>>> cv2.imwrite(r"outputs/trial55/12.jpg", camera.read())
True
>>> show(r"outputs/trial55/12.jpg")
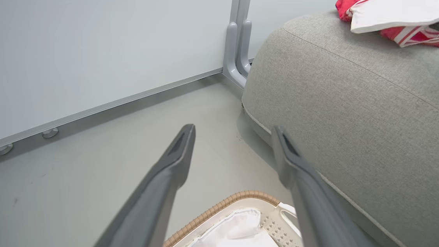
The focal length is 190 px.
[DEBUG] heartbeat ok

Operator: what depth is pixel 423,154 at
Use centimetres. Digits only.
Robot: 24.3
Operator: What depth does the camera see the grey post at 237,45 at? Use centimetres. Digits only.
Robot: 70.7
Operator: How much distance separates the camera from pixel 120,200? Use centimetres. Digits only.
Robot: 43.3
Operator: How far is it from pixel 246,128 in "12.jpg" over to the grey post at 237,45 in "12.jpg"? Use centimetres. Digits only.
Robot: 31.7
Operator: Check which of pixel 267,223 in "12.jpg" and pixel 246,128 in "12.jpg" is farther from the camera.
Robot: pixel 246,128 in "12.jpg"
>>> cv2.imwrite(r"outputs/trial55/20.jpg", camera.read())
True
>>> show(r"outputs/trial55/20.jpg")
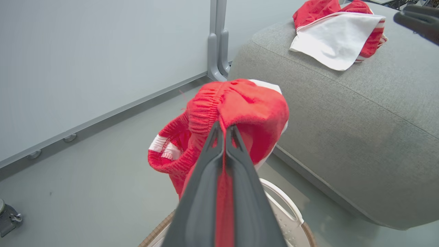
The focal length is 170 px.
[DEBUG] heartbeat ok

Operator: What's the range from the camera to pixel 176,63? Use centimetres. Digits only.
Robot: 62.3
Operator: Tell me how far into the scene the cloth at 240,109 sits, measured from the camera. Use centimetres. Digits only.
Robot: 12.1
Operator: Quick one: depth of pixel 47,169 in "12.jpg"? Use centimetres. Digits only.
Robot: 46.9
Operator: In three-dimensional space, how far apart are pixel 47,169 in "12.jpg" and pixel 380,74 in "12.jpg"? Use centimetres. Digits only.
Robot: 74.1
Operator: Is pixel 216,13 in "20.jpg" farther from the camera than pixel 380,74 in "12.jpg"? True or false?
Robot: true
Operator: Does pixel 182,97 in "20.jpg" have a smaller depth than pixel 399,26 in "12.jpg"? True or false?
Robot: false
